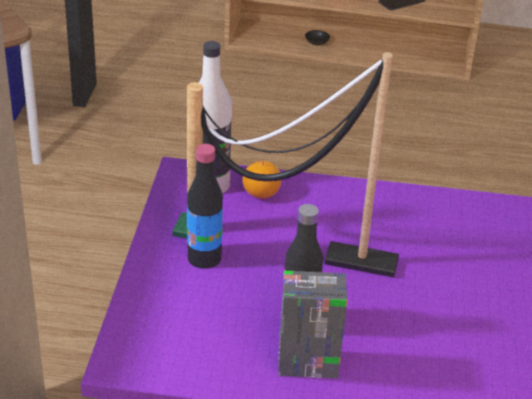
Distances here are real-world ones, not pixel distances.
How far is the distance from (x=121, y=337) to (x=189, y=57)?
91.61 inches

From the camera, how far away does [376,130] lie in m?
1.722

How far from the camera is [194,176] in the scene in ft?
6.102

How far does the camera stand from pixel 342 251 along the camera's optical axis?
189.6cm

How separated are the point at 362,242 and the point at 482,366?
302 millimetres

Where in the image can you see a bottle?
(204, 213)

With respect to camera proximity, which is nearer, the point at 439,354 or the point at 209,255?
the point at 439,354

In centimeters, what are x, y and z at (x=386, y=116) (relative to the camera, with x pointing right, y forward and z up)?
(41.2, 367.1, 28.1)

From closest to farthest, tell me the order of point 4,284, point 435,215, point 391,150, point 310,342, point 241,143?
point 310,342 < point 241,143 < point 435,215 < point 4,284 < point 391,150

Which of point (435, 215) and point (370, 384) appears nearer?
point (370, 384)

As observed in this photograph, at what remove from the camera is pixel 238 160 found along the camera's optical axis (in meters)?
3.429

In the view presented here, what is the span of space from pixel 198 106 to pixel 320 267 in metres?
0.338

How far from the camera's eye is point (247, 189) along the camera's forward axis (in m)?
2.011

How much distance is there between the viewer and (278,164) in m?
3.424

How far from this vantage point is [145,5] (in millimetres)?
4241

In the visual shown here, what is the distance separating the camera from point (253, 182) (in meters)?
1.991

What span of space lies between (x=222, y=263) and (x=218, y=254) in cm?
2.4

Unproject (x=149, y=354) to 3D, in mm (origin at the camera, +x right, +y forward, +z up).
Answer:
(-184, 1698, -244)
